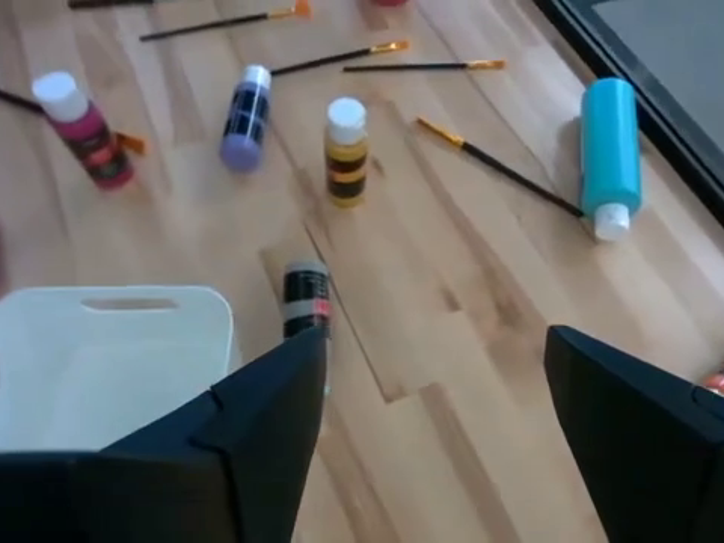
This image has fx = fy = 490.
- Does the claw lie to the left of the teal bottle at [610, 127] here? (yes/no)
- yes
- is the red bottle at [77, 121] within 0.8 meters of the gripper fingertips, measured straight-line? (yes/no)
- yes
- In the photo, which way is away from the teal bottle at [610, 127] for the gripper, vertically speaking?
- down
